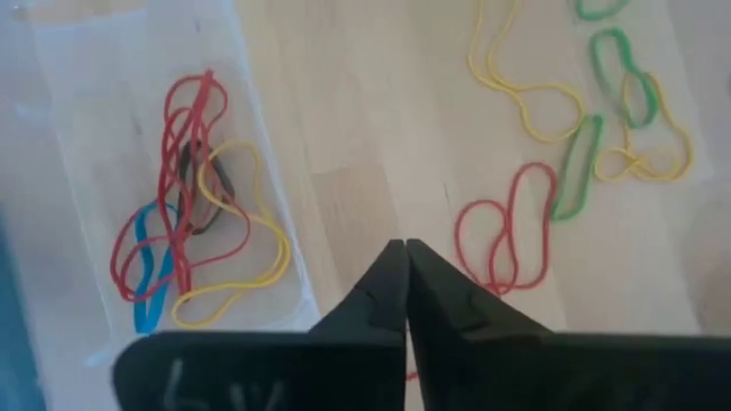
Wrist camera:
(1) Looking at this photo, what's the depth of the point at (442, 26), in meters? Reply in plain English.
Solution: From where the picture was taken, the point at (442, 26) is about 0.252 m away.
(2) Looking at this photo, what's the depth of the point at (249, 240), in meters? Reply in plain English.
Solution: From where the picture was taken, the point at (249, 240) is about 0.230 m away.
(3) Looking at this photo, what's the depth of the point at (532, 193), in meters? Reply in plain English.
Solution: From where the picture was taken, the point at (532, 193) is about 0.251 m away.
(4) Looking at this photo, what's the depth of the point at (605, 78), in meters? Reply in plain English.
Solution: From where the picture was taken, the point at (605, 78) is about 0.262 m away.
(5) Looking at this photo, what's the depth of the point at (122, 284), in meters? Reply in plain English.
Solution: From where the picture was taken, the point at (122, 284) is about 0.218 m away.
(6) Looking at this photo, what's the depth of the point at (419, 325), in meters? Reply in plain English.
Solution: From where the picture was taken, the point at (419, 325) is about 0.083 m away.
